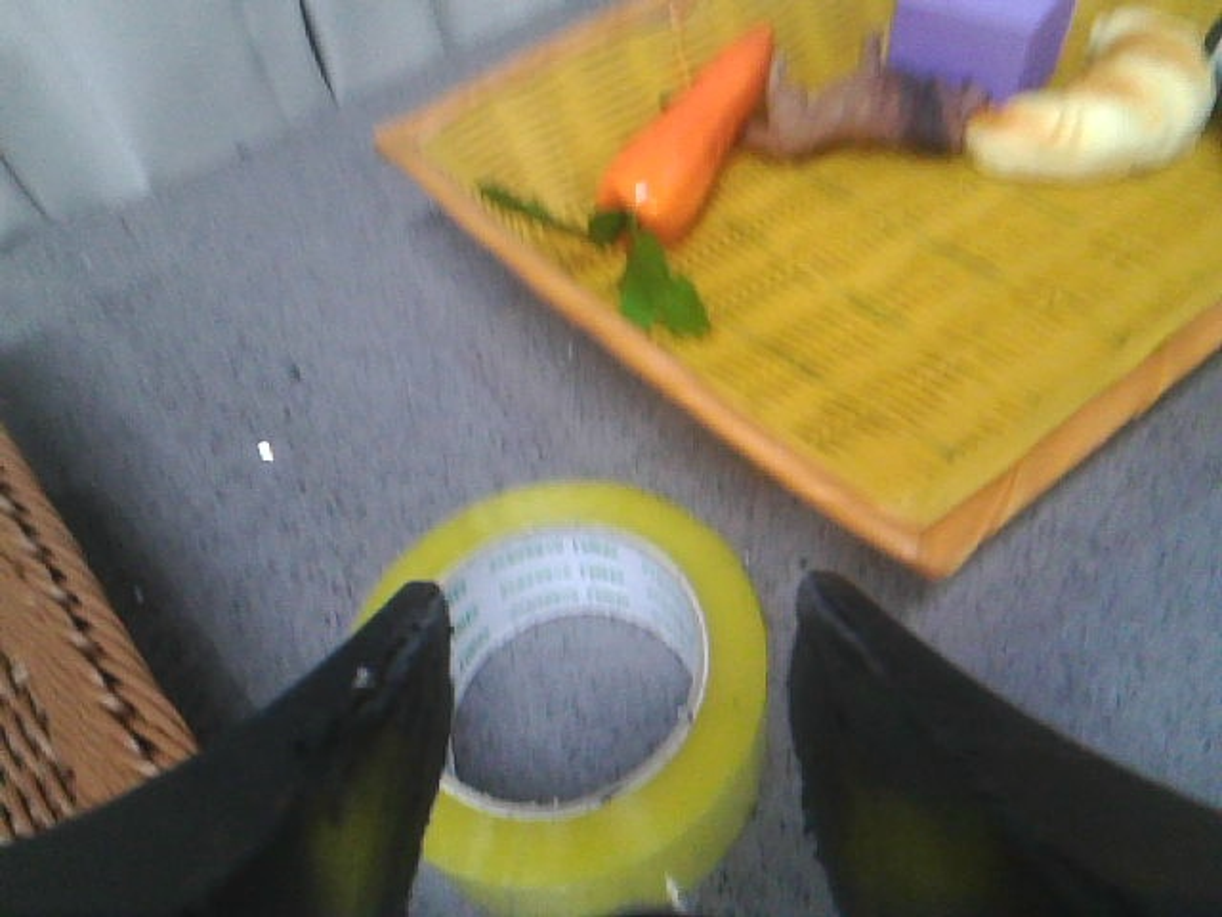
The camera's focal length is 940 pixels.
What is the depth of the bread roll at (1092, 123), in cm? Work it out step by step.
Physical size ≈ 9.8 cm
Edge pixels: (1024, 178), (1203, 35)
Apparent size = √((1203 − 1024)² + (178 − 35)²) = 229 px
Depth = focal length × physical size / apparent size = 940 × 9.8 / 229 = 40.2 cm
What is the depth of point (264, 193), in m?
0.486
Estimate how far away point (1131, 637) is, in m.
0.282
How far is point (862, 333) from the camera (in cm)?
36.3
